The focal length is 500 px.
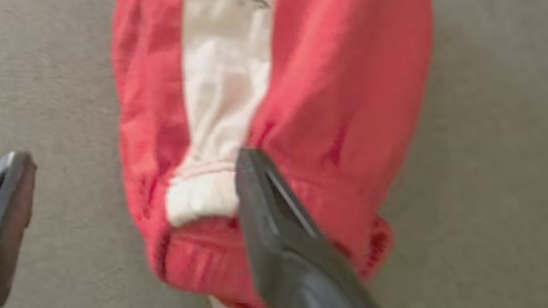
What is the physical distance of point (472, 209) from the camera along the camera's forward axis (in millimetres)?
255

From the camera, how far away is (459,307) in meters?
0.239

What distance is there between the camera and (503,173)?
0.264m

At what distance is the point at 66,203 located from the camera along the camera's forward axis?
224 mm

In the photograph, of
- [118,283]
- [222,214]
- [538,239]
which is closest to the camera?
[222,214]

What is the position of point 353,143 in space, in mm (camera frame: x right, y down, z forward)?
(25, -4, 181)

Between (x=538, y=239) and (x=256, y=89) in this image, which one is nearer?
(x=256, y=89)

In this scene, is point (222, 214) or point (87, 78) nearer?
point (222, 214)

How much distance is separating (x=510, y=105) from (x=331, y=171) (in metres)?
0.141

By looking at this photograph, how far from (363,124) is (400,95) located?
0.081 ft

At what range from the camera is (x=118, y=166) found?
0.761ft

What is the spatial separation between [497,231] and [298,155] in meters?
0.124

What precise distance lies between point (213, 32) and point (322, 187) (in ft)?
0.225

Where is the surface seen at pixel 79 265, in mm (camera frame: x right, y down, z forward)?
(-84, 51, 216)

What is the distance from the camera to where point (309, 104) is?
0.560 feet

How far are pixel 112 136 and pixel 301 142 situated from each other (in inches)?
4.24

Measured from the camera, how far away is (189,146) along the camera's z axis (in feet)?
0.567

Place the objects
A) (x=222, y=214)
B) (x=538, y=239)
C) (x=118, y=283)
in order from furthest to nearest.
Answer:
(x=538, y=239)
(x=118, y=283)
(x=222, y=214)

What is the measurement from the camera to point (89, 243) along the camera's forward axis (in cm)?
21.9

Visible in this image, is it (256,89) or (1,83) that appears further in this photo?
(1,83)

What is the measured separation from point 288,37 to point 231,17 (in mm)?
23

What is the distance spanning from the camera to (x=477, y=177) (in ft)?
0.857

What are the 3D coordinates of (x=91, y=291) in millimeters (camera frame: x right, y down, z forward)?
(-77, 60, 214)
